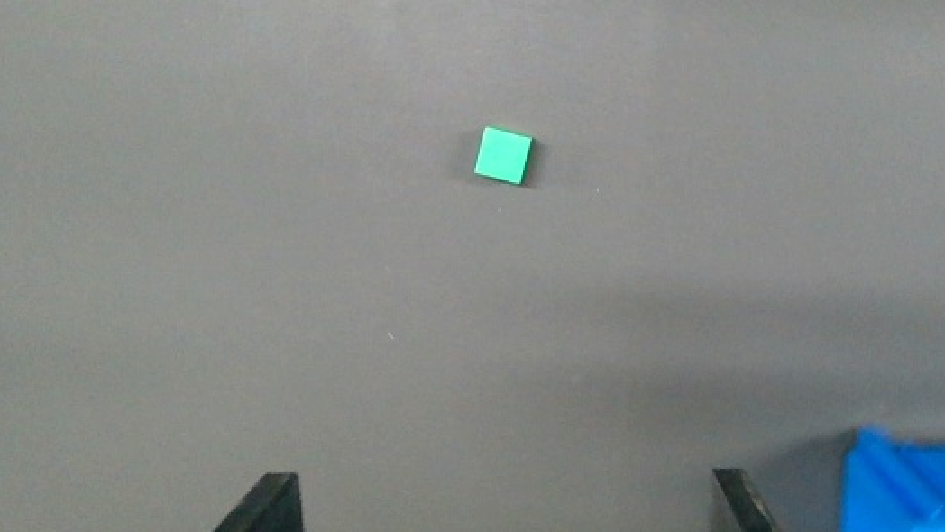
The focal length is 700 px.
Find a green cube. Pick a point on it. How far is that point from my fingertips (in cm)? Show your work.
Where the fingertips would meet: pixel (508, 517), depth ≈ 16.4 cm
Green cube: pixel (504, 154), depth ≈ 52.3 cm
Ahead = object depth - fingertip depth = 52.3 - 16.4 = 35.9 cm
Right of the fingertips ≈ -2.6 cm
Down from the fingertips ≈ -13.6 cm
Total distance = sqrt(ahead^2 + right^2 + down^2) = sqrt(35.9^2 + (-2.6)^2 + (-13.6)^2) = 38.5 cm
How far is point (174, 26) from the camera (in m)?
0.537
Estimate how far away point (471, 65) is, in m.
0.539
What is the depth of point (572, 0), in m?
0.528
